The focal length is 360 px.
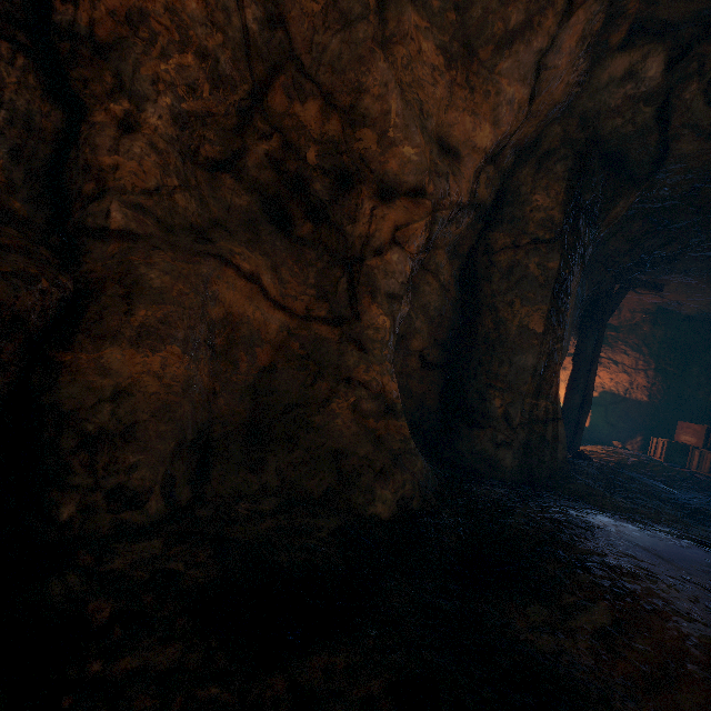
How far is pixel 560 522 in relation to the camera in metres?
2.84

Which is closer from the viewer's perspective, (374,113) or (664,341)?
(374,113)

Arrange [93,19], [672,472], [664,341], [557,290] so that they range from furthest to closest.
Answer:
[664,341] > [672,472] > [557,290] > [93,19]

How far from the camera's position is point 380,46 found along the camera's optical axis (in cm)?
280

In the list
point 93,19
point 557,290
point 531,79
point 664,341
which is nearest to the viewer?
point 93,19

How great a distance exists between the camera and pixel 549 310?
451 cm

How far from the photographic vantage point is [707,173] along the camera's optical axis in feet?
15.7

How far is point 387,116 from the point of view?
274 centimetres

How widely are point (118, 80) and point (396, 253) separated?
233 centimetres

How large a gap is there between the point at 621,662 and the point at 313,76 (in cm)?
388

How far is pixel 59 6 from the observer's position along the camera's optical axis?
2180 millimetres

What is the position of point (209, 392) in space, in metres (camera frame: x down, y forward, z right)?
(0.26, 2.48, -1.02)

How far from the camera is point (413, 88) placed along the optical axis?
10.5 ft

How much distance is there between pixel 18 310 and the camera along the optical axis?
58.6 inches

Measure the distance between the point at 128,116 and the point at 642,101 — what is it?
530 centimetres

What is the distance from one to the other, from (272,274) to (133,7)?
1833 mm

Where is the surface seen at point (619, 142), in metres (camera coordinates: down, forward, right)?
(-2.70, 4.51, 3.35)

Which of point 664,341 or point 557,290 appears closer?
point 557,290

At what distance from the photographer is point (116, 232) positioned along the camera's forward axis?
216cm

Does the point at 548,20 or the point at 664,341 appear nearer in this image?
the point at 548,20

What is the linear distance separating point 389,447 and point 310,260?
6.05 ft

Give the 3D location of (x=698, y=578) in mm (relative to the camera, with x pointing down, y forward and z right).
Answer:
(1466, 2340, 2256)

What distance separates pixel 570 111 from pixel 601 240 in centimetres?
299
